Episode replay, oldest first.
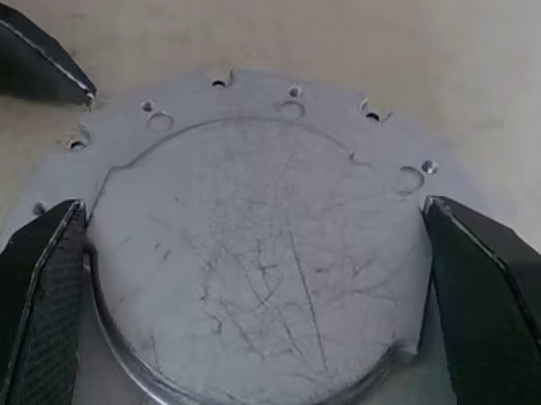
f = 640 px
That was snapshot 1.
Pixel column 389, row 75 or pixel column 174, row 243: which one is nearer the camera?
Pixel column 174, row 243.
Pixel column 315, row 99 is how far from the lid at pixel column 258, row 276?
3.9 centimetres.
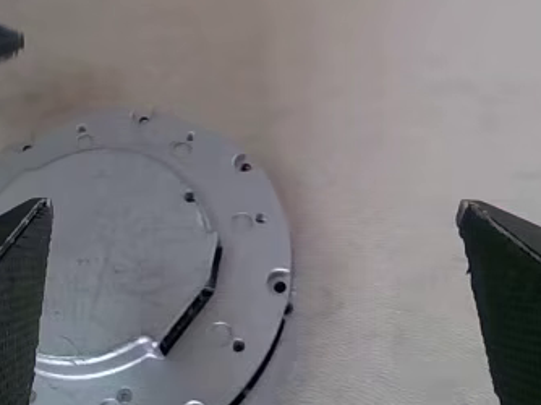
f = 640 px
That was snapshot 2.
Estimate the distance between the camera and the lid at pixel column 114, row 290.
16.1 centimetres.
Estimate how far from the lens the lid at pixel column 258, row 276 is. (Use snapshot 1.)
10.2 centimetres.
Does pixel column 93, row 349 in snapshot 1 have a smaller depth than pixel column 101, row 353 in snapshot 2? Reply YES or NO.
YES.
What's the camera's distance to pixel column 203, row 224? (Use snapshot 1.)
10.6 centimetres.
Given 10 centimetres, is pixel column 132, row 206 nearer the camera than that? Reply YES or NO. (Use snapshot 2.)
NO.
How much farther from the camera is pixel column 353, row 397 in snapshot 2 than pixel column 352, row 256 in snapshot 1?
7.2 centimetres.
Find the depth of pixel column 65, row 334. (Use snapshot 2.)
15.6 centimetres.
